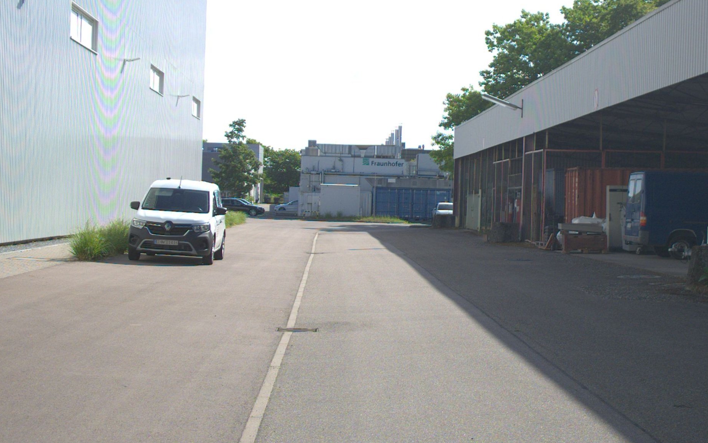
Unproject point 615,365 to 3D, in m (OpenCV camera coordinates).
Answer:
(2.42, 1.32, 12.09)

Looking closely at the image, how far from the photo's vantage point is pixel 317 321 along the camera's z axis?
1700cm

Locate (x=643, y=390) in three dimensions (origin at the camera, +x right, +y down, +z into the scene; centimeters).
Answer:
(234, 136, 1058)

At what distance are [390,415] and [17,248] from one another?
21388mm

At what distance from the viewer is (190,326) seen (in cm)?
1548

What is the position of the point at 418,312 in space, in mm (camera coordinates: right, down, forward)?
(881, 1236, 17837)

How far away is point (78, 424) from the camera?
8.53 metres

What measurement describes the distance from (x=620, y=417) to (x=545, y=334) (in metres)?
5.71

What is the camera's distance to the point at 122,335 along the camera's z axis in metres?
14.1

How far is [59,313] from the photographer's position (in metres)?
16.0

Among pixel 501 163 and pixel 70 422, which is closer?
pixel 70 422

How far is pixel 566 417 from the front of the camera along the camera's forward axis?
30.1ft

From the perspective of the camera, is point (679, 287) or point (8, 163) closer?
point (679, 287)

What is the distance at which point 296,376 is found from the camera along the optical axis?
11535 millimetres

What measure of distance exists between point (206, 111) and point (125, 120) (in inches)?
1056

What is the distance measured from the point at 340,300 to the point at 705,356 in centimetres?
825

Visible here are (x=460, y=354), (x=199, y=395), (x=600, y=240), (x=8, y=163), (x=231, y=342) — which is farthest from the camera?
(x=600, y=240)

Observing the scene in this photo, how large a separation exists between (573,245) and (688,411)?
31.0m

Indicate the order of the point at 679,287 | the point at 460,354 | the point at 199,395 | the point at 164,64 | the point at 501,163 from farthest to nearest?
1. the point at 501,163
2. the point at 164,64
3. the point at 679,287
4. the point at 460,354
5. the point at 199,395

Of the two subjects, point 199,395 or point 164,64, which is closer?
point 199,395

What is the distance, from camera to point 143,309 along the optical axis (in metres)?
17.2

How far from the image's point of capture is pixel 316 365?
12350mm

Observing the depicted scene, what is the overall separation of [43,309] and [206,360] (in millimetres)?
4525
